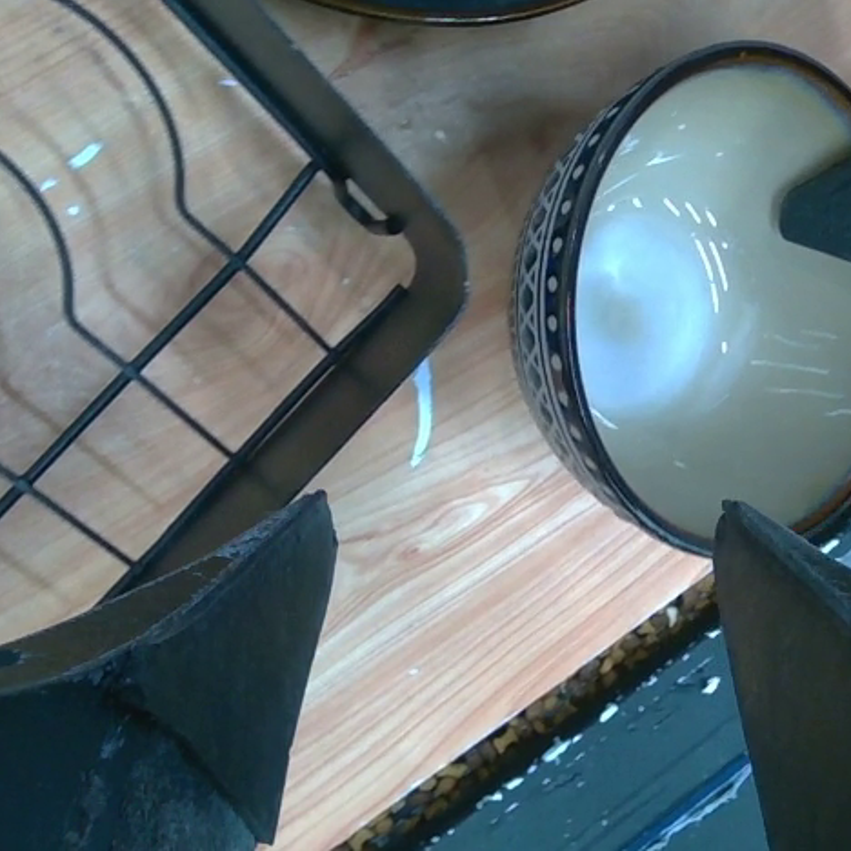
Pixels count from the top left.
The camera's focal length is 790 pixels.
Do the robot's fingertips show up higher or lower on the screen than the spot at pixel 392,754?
higher
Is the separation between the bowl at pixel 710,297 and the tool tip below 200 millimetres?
yes
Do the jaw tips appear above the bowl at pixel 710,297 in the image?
no
